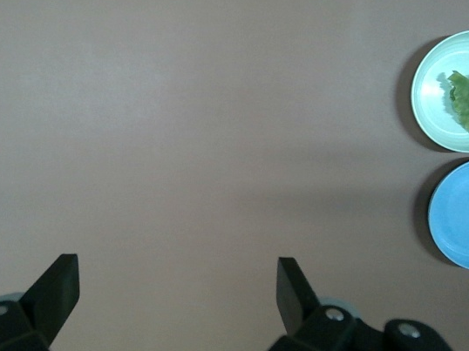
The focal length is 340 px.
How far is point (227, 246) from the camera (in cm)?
60.4
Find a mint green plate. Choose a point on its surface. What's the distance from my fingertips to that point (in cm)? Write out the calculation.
Where the fingertips would meet: pixel (178, 273), depth: about 16.4 cm
Mint green plate: pixel (453, 54), depth: about 55.6 cm
Forward = object depth - fingertip depth = 55.6 - 16.4 = 39.2 cm
Right of the fingertips: about 43.2 cm
Down from the fingertips: about -21.4 cm
Straight-line distance = sqrt(forward^2 + right^2 + down^2) = sqrt(39.2^2 + 43.2^2 + (-21.4)^2) = 62.1 cm
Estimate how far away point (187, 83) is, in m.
0.588
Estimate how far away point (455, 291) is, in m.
0.590
